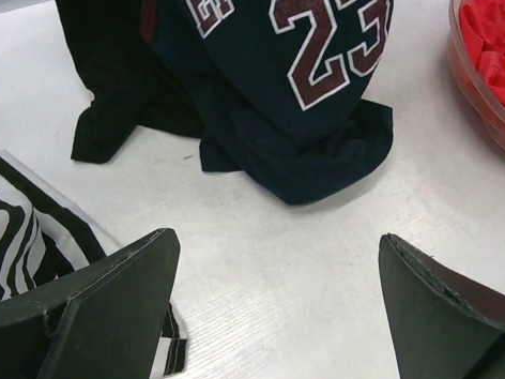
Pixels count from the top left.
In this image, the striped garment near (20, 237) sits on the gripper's left.
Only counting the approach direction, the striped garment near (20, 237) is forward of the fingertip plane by 9.6 cm.
